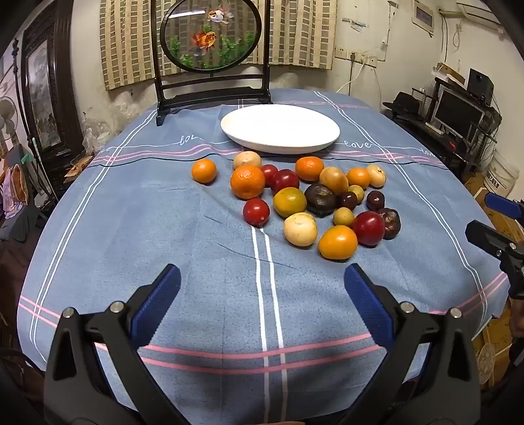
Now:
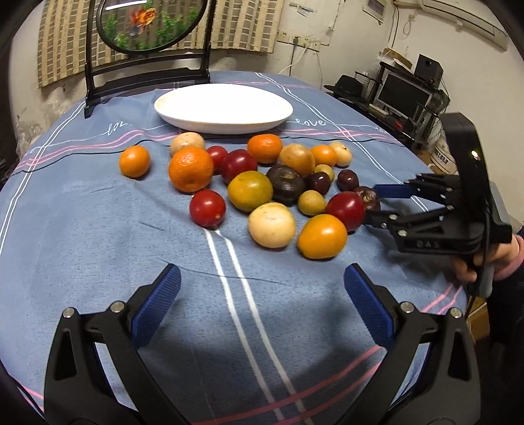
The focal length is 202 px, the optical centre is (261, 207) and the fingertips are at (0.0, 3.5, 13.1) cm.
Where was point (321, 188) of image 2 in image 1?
[349, 205]
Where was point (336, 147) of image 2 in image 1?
[371, 170]
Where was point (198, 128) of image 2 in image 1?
[256, 147]
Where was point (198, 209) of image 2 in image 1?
[249, 211]
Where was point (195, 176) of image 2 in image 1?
[250, 187]
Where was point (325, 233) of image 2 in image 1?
[339, 240]
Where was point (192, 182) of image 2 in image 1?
[247, 192]
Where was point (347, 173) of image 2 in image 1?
[375, 194]
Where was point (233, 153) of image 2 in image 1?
[282, 171]
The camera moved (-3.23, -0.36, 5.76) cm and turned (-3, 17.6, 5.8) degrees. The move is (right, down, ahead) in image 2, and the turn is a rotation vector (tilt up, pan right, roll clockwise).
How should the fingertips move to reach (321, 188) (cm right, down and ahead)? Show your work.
Match in image 1: (349, 205)
Lens distortion: too large to triangulate
Depth by eye ≈ 20.7 cm
Right of the camera ≈ 6.4 cm
Down from the camera ≈ -2.0 cm
Offset = (right, down, depth) - fingertips = (6.4, -2.0, 20.7) - (0.0, 3.5, 13.1) = (6.4, -5.5, 7.6) cm
Between the fingers? no
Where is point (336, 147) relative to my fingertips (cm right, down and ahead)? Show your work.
Match in image 1: (371, 170)
Lens distortion: too large to triangulate
Depth by eye ≈ 27.3 cm
Right of the camera ≈ 11.0 cm
Down from the camera ≈ -8.9 cm
Offset = (right, down, depth) - fingertips = (11.0, -8.9, 27.3) - (0.0, 3.5, 13.1) = (11.0, -12.4, 14.2) cm
Between the fingers? no
